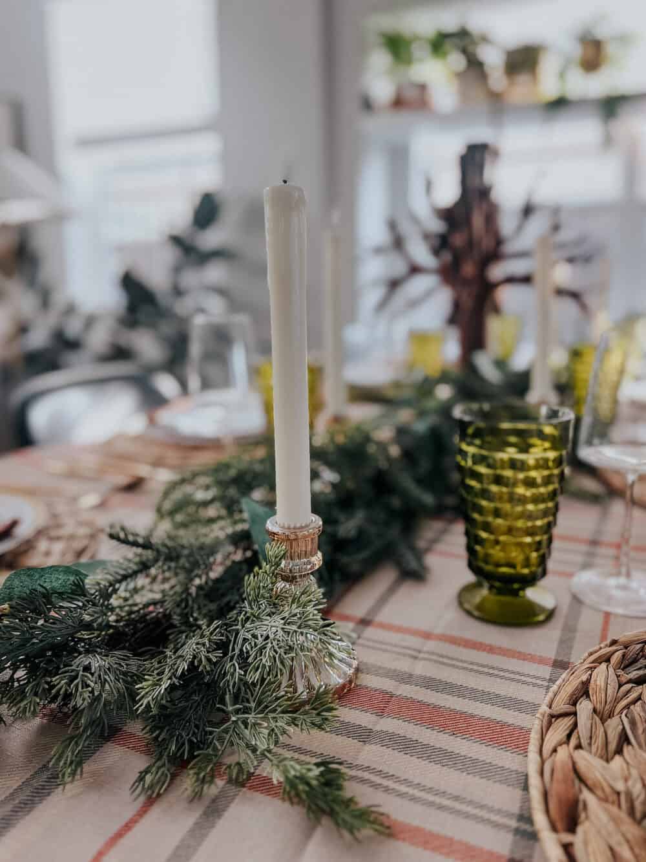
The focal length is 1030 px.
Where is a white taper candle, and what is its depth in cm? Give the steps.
Location: (291, 347)
Endpoints: (285, 184), (293, 526)
Span in the image = sqrt((293 - 285)^2 + (526 - 184)^2) = 342 px
Actual span ≈ 19.2 cm
Distance = focal length * actual span / span in the image = 1030 * 19.2 / 342 = 57.8 cm
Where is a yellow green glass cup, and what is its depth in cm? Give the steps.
Location: (510, 504)
Endpoints: (505, 623), (513, 403)
Span in the image = sqrt((513 - 505)^2 + (623 - 403)^2) = 220 px
Actual span ≈ 15.3 cm
Distance = focal length * actual span / span in the image = 1030 * 15.3 / 220 = 71.6 cm
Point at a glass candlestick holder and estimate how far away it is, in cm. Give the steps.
Location: (314, 651)
Endpoints: (291, 527), (336, 696)
Span in the image = sqrt((336 - 291)^2 + (696 - 527)^2) = 175 px
Actual span ≈ 10.3 cm
Distance = focal length * actual span / span in the image = 1030 * 10.3 / 175 = 60.6 cm
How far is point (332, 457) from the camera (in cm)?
90.4
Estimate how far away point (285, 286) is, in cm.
56.5
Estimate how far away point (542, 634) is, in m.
0.700
